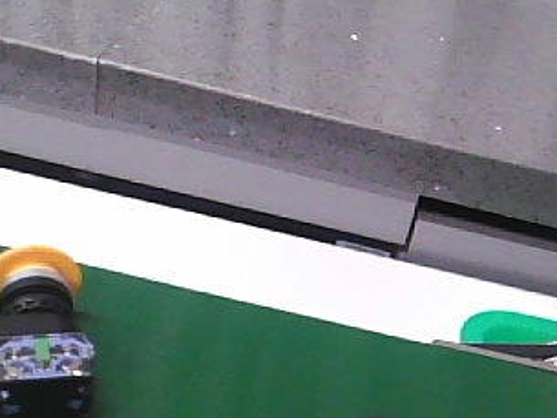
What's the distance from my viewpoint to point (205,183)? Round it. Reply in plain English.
The depth of point (205,183) is 63cm.

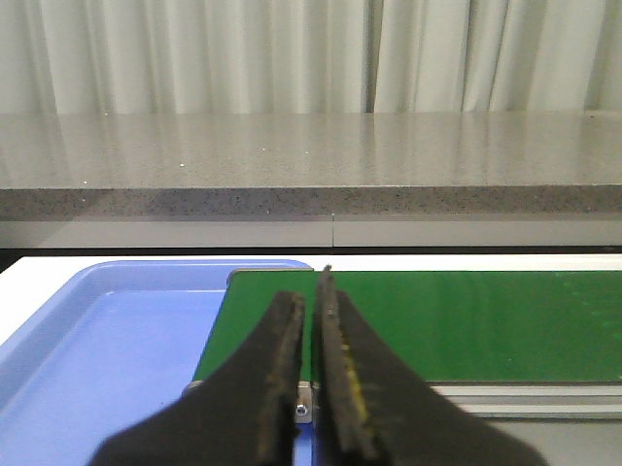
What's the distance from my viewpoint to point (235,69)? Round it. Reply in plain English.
The depth of point (235,69) is 112cm.

